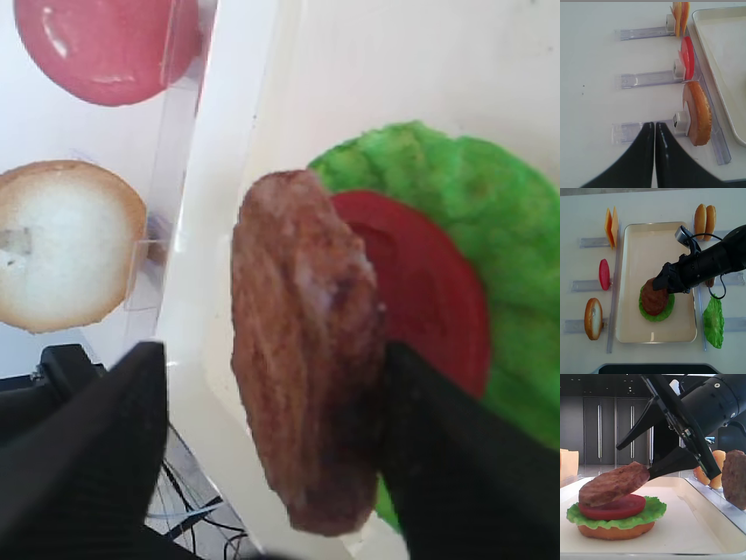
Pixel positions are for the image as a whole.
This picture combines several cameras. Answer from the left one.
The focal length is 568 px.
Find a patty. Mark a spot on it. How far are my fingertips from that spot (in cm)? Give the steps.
Where the fingertips would meet: pixel (269, 378), depth ≈ 12.2 cm
Patty: pixel (303, 350), depth ≈ 11.4 cm
Ahead = object depth - fingertip depth = 11.4 - 12.2 = -0.8 cm
Right of the fingertips ≈ 0.7 cm
Down from the fingertips ≈ -0.7 cm
Distance = √(ahead² + right² + down²) = √((-0.8)² + 0.7² + (-0.7)²) = 1.3 cm
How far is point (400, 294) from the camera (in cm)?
15.5
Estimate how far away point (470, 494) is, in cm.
7.1
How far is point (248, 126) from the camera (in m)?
0.251
